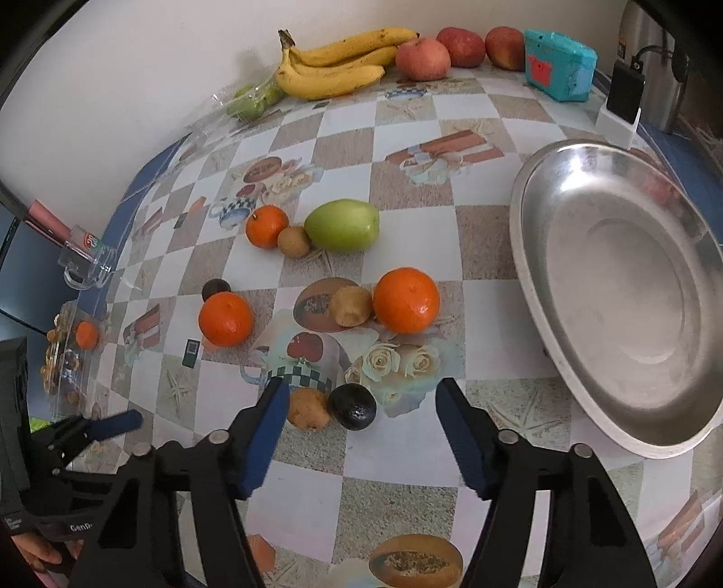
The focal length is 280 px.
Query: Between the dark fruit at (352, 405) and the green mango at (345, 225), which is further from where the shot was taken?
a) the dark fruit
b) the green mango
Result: b) the green mango
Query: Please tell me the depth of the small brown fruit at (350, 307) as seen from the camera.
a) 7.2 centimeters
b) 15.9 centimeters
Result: b) 15.9 centimeters
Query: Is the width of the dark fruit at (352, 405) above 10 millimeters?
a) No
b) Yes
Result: b) Yes
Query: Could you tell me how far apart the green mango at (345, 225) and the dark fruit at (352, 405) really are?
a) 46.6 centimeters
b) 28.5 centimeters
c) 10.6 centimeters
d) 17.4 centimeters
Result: c) 10.6 centimeters
